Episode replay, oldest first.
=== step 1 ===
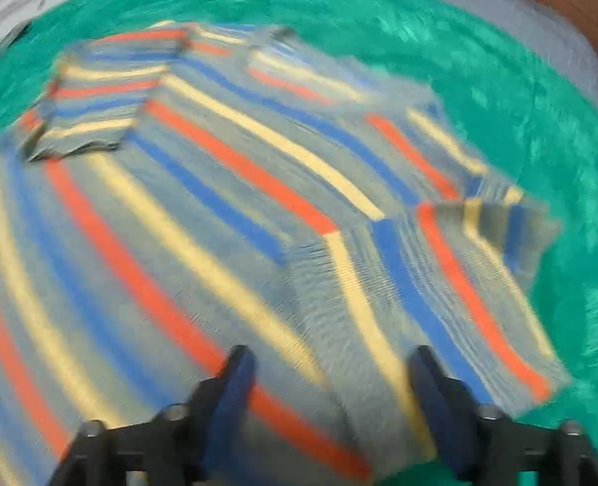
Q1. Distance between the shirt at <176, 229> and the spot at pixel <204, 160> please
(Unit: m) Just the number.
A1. 0.041

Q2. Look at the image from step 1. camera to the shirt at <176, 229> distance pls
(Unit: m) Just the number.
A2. 0.125

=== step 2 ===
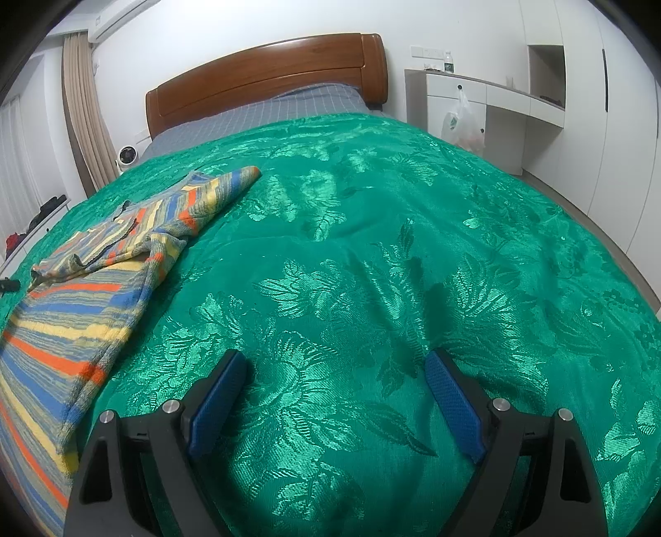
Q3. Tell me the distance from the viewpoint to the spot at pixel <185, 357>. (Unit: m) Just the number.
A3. 0.101

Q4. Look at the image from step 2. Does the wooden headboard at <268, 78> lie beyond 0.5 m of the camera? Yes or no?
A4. Yes

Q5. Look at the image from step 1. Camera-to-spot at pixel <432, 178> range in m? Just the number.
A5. 0.152

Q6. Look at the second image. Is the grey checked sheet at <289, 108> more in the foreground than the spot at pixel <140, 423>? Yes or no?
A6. No

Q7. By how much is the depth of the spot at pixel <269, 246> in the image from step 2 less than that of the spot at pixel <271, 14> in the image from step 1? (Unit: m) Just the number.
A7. 0.113

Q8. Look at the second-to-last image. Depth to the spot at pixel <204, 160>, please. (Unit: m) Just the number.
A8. 0.145

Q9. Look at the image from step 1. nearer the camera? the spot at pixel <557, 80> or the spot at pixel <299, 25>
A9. spot at pixel <299, 25>

